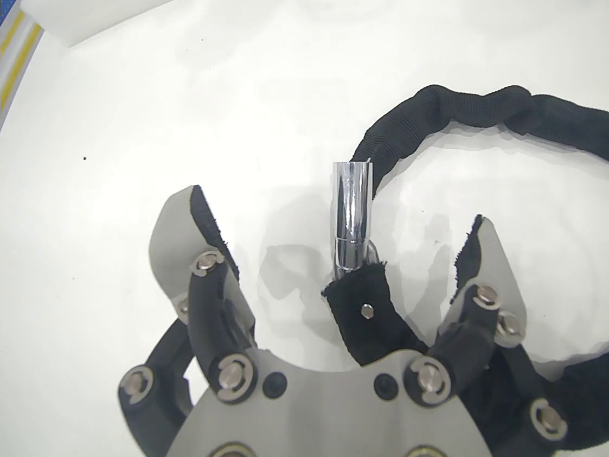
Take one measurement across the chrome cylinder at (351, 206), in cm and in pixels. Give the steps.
Physical span ≈ 4.9 cm
Opposite edges: (349, 162), (356, 269)
Span in the image = sqrt((356 - 349)^2 + (269 - 162)^2) = 107 px
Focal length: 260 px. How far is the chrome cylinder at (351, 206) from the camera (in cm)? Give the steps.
Distance from the camera = focal length * physical span / span in the image = 260 * 4.9 / 107 = 11.9 cm
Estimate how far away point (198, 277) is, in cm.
8.3
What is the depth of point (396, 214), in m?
0.149
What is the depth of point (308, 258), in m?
0.149
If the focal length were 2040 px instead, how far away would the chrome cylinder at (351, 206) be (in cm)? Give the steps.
Distance from the camera = focal length * physical span / span in the image = 2040 * 4.9 / 107 = 93.4 cm
